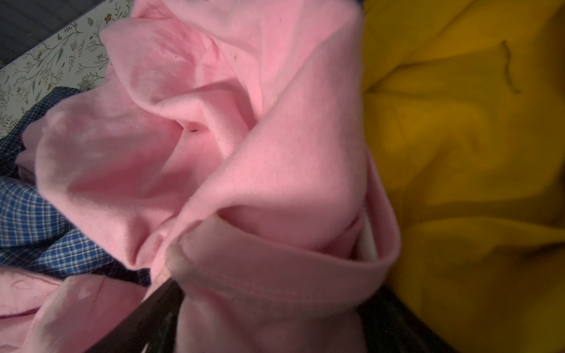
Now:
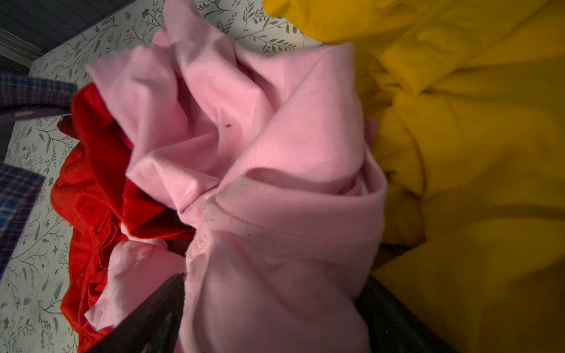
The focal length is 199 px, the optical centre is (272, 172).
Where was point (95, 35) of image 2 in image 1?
[58, 43]
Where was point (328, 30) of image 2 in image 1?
hidden
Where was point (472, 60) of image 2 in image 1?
[413, 56]
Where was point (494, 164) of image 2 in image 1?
[435, 161]
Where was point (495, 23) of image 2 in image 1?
[431, 19]
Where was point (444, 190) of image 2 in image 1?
[391, 190]
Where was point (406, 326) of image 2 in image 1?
on the gripper
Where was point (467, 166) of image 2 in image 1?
[411, 165]
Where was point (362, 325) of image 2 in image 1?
moved
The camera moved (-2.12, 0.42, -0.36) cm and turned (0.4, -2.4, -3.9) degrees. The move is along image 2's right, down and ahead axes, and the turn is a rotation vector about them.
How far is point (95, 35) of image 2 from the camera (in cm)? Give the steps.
In image 1: (58, 43)
Lens distortion: small, but non-square pixels can throw off triangulation
Estimated depth ≈ 42.4 cm
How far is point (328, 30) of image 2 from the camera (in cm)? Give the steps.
In image 1: hidden, so can't triangulate
Estimated depth ≈ 19.4 cm
